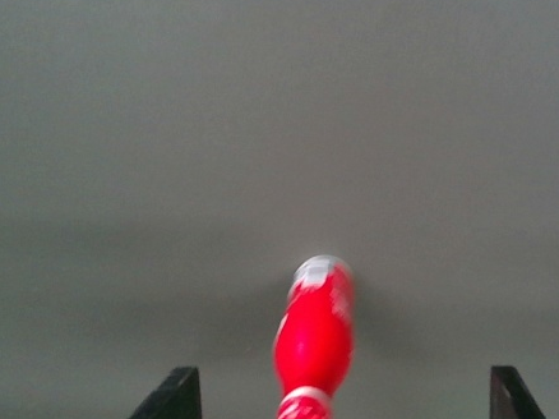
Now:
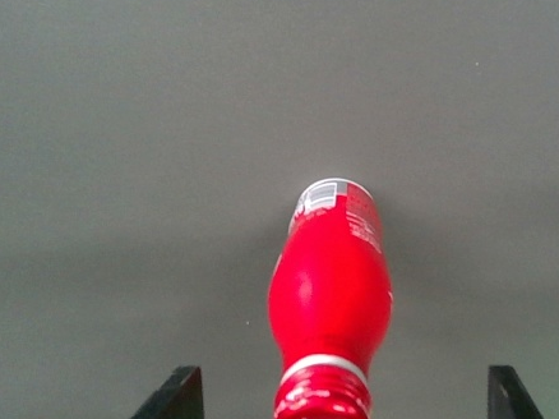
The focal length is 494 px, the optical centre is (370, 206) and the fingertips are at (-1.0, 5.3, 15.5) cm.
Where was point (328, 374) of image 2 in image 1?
[310, 399]
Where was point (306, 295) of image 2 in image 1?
[301, 349]
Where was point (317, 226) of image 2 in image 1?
[308, 301]
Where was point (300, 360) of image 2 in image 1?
[294, 390]
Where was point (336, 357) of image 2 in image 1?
[316, 389]
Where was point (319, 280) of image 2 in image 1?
[310, 338]
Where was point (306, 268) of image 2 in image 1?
[300, 332]
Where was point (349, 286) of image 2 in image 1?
[325, 347]
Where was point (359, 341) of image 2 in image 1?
[328, 382]
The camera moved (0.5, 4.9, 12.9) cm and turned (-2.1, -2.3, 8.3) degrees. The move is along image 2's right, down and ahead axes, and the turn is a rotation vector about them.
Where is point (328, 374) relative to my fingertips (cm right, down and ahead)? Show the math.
Match in image 1: (310, 399)
Lens distortion: small
Corrected for the turn = (310, 399) rotated by (2.1, 2.3, -8.3) degrees = (357, 383)
Shift in x = 357 - 328 = 29 px
Pixels from centre = 357 - 370 = -13 px
Depth = (focal length * move right - pixels from centre * move ahead) / shift = (494 * 0.5 - (-13) * 12.9) / 29 = (247 - (-167.7)) / 29 = 414.7 / 29 = 14.3 cm
Right of the camera = (x - centre x) * depth / focal length = (328 - 370) * 14.3 / 494 = -1.2 cm
Down from the camera = (y - centre y) * depth / focal length = (374 - 206) * 14.3 / 494 = 4.9 cm
Offset = (right, down, depth) - fingertips = (-1.2, 4.9, 14.3) - (-1.0, 5.3, 15.5) = (-0.2, -0.4, -1.2) cm
Between the fingers? yes
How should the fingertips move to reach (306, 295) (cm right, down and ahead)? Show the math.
Match in image 1: (301, 349)
Lens distortion: small
Corrected for the turn = (301, 349) rotated by (2.1, 2.3, -8.3) degrees = (341, 336)
Shift in y = 336 - 295 = 41 px
Pixels from centre = 336 - 206 = 130 px
Depth = (focal length * move down - pixels from centre * move ahead) / shift = (494 * 4.9 - 130 * 12.9) / 41 = (2420.6 - 1677) / 41 = 743.6 / 41 = 18.1 cm
Right of the camera = (x - centre x) * depth / focal length = (306 - 370) * 18.1 / 494 = -2.3 cm
Down from the camera = (y - centre y) * depth / focal length = (295 - 206) * 18.1 / 494 = 3.3 cm
Offset = (right, down, depth) - fingertips = (-2.3, 3.3, 18.1) - (-1.0, 5.3, 15.5) = (-1.3, -2.0, 2.6) cm
Between the fingers? no
